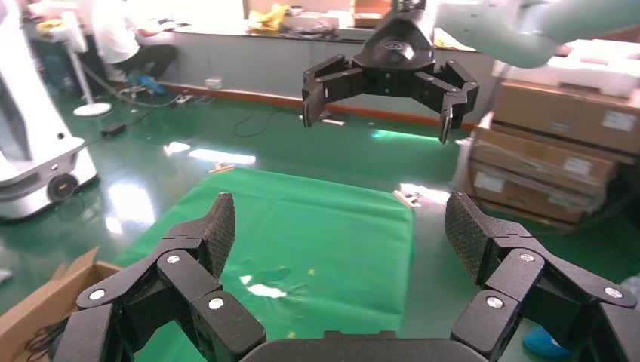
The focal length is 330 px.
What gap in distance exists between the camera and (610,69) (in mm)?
1593

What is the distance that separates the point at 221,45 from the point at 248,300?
3.439 metres

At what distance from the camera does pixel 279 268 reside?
0.669 metres

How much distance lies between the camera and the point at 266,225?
0.782m

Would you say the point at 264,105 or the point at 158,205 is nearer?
the point at 158,205

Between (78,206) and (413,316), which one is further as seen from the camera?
(78,206)

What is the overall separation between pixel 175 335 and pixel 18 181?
6.247 ft

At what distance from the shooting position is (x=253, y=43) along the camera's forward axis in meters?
3.331

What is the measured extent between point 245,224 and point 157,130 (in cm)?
267.8

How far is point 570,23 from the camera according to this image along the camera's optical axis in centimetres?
62.5

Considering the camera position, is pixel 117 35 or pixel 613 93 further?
pixel 117 35

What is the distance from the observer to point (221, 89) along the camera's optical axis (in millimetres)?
3734

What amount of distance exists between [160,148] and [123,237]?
1.103 m

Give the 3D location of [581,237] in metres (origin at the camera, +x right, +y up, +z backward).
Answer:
(1.517, -0.304, -1.892)

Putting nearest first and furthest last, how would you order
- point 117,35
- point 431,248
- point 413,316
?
1. point 413,316
2. point 431,248
3. point 117,35

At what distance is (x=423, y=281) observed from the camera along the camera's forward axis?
1.627 m

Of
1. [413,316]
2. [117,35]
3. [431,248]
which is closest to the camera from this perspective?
[413,316]

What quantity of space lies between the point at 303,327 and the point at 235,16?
3.689m

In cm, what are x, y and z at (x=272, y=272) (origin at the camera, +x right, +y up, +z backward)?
(-9.8, -17.6, -65.8)

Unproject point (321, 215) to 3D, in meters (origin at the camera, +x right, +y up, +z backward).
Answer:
(0.002, -0.075, -0.818)

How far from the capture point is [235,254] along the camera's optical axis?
0.697 m

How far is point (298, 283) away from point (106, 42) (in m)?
3.534

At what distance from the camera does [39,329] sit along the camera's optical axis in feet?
1.728
